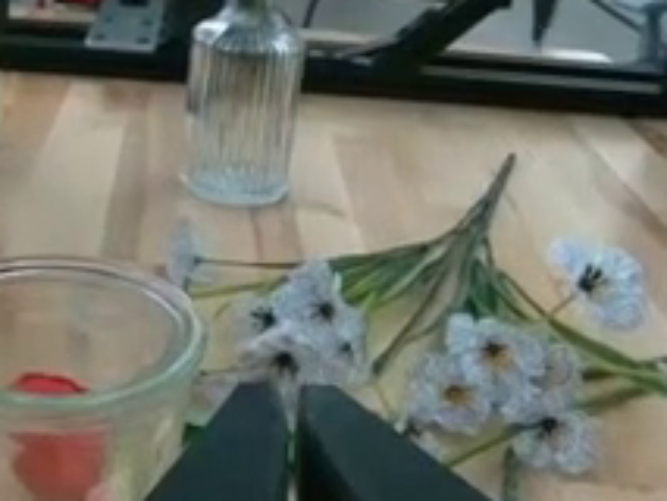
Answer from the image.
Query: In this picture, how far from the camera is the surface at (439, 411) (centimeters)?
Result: 38.8 cm
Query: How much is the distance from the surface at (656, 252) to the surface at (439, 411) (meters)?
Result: 0.217 m
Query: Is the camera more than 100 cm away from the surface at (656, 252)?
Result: No
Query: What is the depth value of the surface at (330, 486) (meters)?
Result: 0.086 m
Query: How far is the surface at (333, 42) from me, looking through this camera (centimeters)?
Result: 75.0 cm
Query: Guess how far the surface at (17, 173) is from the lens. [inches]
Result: 21.0 in
